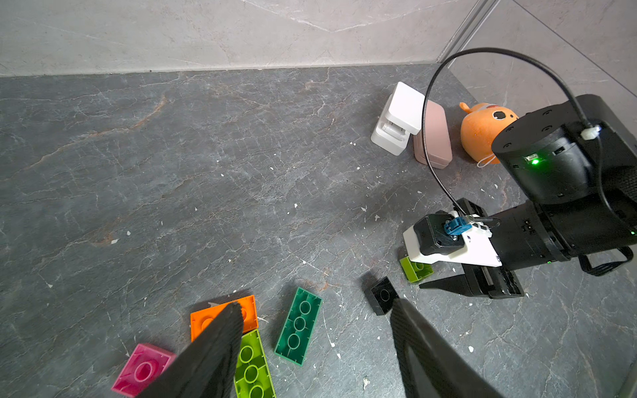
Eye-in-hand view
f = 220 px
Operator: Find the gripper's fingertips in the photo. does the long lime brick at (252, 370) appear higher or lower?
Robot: In the photo, the long lime brick at (252, 370) appears lower than the gripper's fingertips.
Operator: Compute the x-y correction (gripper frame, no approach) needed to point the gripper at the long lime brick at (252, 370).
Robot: You'd move 6.3 centimeters left and 15.4 centimeters down.
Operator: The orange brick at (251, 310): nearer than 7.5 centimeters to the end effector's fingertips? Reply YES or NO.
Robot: NO
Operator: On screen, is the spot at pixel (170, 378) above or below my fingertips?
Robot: In the image, the spot at pixel (170, 378) is below the fingertips.
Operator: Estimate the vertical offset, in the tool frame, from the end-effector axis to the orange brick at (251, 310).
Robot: The gripper should go 13.4 centimeters down.
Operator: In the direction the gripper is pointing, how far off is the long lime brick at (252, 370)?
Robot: Looks like 5.6 centimeters.
